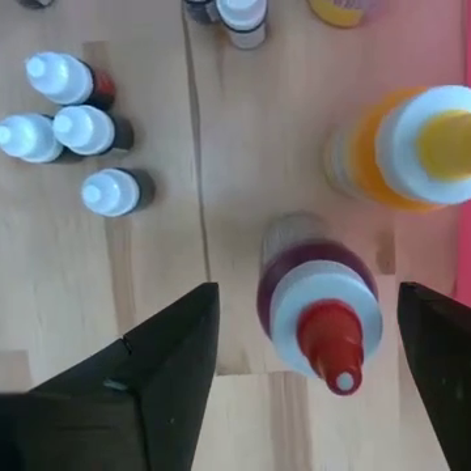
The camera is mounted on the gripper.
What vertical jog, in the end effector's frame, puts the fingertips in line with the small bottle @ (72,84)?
Around 2.1 inches up, I think.
